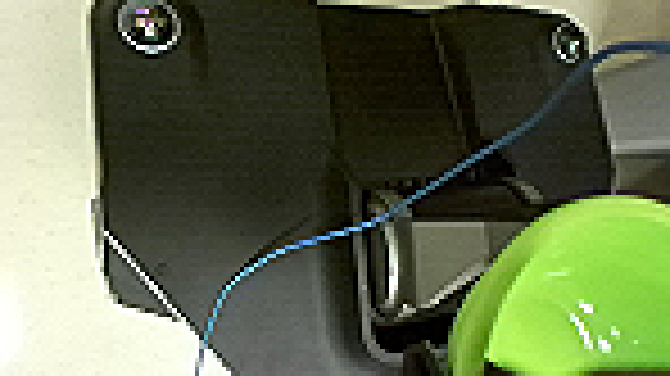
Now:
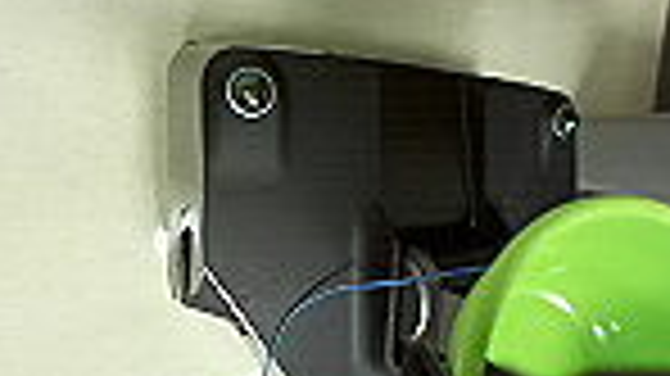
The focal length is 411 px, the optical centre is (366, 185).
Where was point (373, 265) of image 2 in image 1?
[332, 219]
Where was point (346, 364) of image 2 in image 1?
[313, 354]
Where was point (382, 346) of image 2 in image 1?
[358, 322]
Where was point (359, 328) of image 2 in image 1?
[326, 304]
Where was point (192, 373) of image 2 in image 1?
out of view
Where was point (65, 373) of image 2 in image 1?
out of view
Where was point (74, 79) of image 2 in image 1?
[21, 89]
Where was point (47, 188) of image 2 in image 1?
out of view
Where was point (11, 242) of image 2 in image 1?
out of view
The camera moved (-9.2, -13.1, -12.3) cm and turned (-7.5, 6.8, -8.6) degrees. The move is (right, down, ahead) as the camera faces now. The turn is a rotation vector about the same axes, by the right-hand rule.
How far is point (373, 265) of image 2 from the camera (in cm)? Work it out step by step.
In image 1: (332, 219)
Lens distortion: small
Corrected for the turn = (332, 219) rotated by (7.5, -6.8, 8.6) degrees = (282, 156)
Parallax in y = 156 − 265 = -109 px
Pixels from centre = 156 − 185 = -29 px
Depth = (focal length × move down − pixels from centre × move ahead) / parallax = (411 × (-13.1) − (-29) × (-12.3)) / (-109) = (-5384.1 − 356.7) / (-109) = -5740.8 / (-109) = 52.7 cm
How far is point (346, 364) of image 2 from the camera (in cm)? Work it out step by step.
In image 1: (313, 354)
Lens distortion: small
Corrected for the turn = (313, 354) rotated by (7.5, -6.8, 8.6) degrees = (245, 284)
Parallax in x = 245 − 346 = -101 px
Pixels from centre = 245 − 366 = -121 px
Depth = (focal length × move right − pixels from centre × move ahead) / parallax = (411 × (-9.2) − (-121) × (-12.3)) / (-101) = (-3781.2 − 1488.3) / (-101) = -5269.5 / (-101) = 52.2 cm
